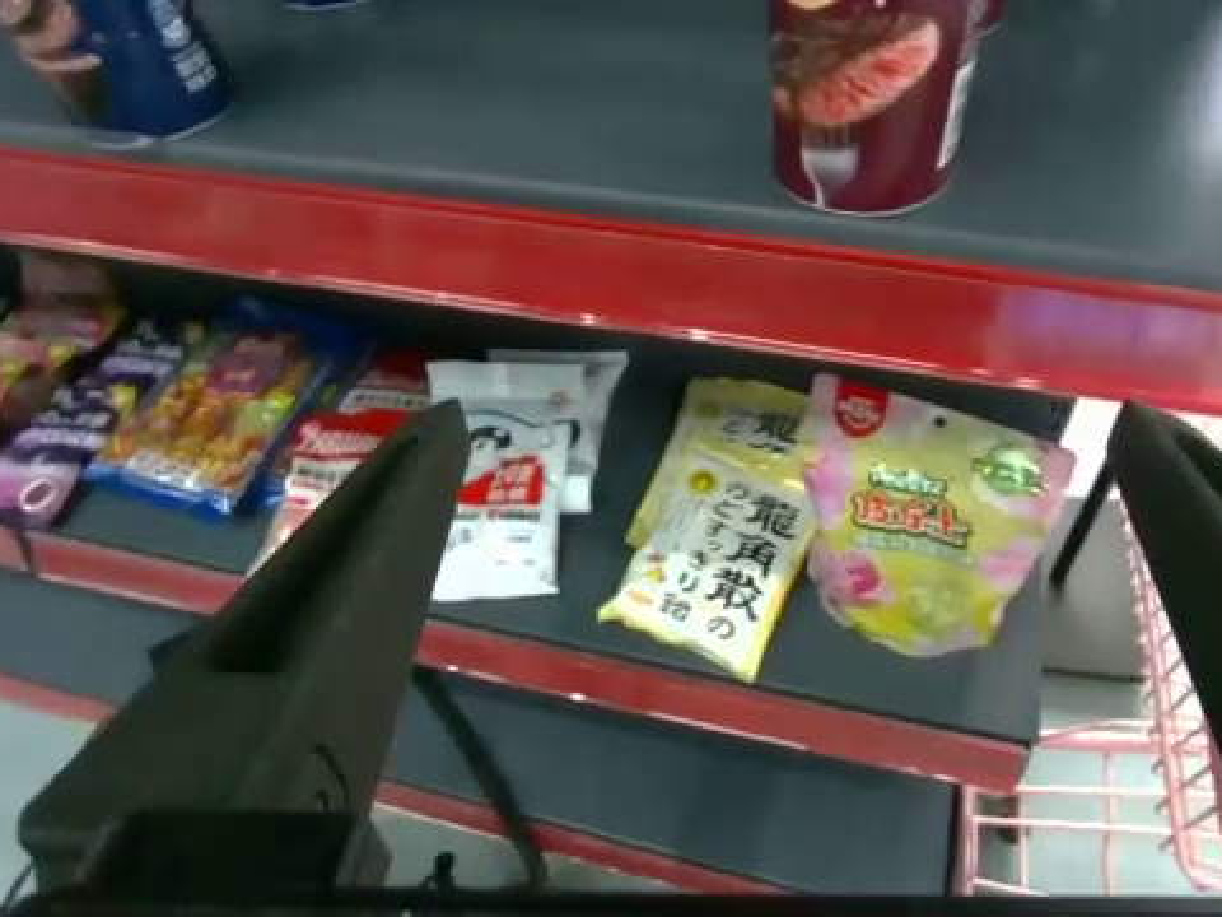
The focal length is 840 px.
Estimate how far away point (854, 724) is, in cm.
61.9
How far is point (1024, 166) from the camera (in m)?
0.30
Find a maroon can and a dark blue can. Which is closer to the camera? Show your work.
Maroon can: at (871, 54), depth ≈ 24.0 cm
Dark blue can: at (126, 54), depth ≈ 31.6 cm
Compare the depths: 24.0 < 31.6
Answer: maroon can
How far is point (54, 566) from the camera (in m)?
0.77
